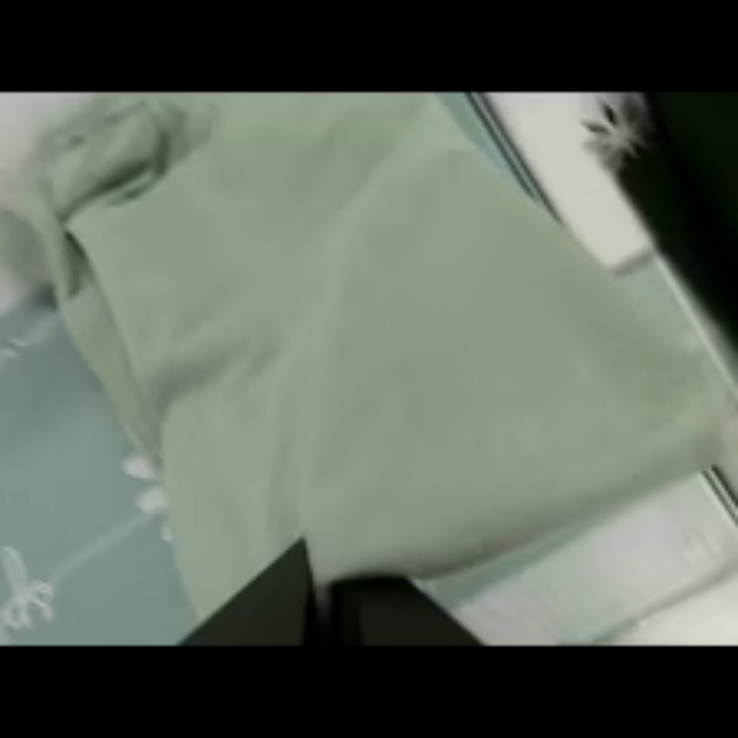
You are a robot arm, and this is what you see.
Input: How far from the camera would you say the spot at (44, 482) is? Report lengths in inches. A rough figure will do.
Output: 16 inches
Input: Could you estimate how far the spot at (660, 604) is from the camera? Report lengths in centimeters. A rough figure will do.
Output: 37 centimeters
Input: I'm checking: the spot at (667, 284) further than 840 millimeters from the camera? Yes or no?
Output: no
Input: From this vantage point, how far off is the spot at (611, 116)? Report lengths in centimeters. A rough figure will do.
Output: 36 centimeters
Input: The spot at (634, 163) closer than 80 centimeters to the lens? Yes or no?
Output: yes
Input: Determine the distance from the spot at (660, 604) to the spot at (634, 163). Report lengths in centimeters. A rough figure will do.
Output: 22 centimeters
